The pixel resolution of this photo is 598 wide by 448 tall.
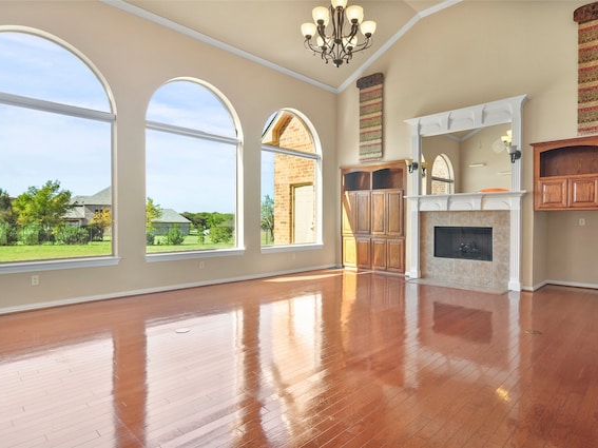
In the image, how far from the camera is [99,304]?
16.9 feet

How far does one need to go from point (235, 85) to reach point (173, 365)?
5.38 metres

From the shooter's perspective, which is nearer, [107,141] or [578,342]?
[578,342]

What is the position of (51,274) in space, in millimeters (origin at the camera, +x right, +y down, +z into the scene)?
(-3260, 667, 4948)

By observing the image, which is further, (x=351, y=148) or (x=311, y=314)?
(x=351, y=148)

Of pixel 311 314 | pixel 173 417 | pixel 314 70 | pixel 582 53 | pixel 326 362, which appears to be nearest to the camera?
pixel 173 417

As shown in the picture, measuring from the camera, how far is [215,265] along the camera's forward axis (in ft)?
22.0

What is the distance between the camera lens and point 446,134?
688cm

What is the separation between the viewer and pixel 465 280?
21.9 ft

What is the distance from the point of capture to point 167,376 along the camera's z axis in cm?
283

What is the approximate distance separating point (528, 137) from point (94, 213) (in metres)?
6.96

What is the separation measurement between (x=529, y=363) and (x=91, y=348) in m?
3.89

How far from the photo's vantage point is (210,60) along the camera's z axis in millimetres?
6515

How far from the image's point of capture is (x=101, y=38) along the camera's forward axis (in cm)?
527

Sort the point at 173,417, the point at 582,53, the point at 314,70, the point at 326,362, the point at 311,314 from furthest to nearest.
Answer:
the point at 314,70, the point at 582,53, the point at 311,314, the point at 326,362, the point at 173,417

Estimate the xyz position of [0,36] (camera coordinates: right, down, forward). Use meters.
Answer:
(-3.67, -2.31, 4.65)

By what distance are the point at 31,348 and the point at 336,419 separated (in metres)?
3.01

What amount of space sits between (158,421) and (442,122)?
661 cm

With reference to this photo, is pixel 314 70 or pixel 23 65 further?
pixel 314 70

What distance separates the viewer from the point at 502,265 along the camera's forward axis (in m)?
6.23

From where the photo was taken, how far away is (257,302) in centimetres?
529

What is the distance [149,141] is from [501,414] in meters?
5.82

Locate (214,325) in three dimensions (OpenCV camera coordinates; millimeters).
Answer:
(-948, 1143, 4171)
